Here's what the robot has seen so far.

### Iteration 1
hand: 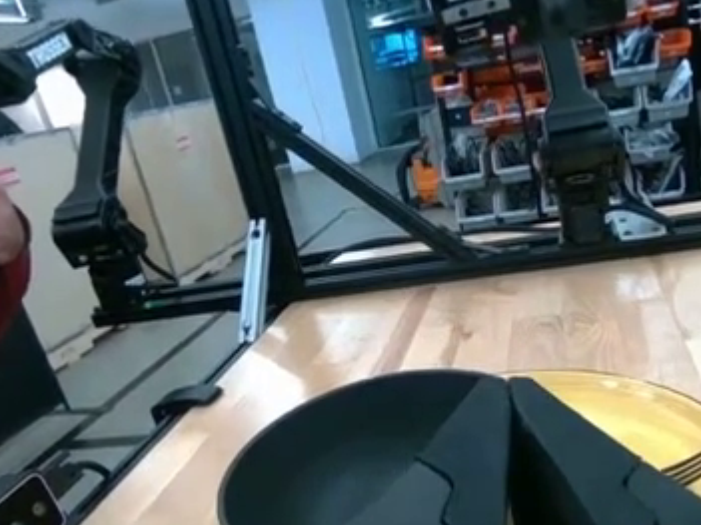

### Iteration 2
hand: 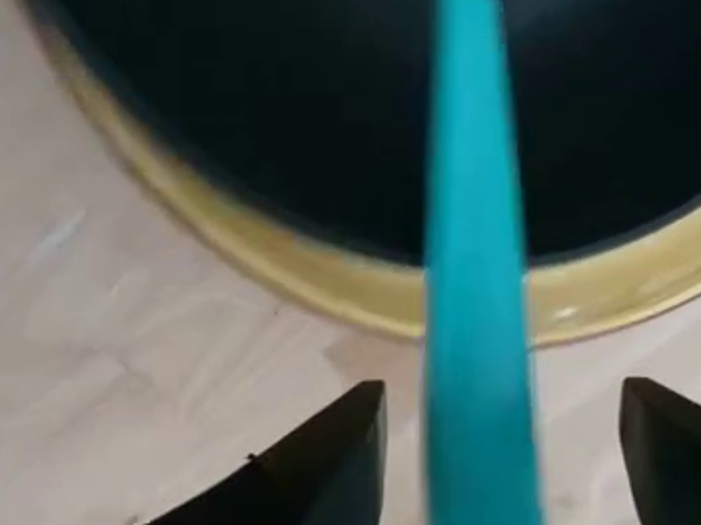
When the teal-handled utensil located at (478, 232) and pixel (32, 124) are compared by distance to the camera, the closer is the teal-handled utensil located at (478, 232).
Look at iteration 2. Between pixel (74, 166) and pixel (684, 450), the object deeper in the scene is pixel (74, 166).
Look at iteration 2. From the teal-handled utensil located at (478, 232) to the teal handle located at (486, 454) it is 0.1 ft.
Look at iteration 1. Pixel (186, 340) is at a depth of 10.8 ft.
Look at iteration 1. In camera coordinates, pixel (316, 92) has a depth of 17.2 ft.
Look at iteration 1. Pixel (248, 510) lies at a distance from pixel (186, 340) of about 10.2 ft.
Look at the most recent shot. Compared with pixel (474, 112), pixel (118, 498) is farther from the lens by 0.4 ft.
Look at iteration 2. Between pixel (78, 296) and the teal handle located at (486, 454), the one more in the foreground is the teal handle located at (486, 454).
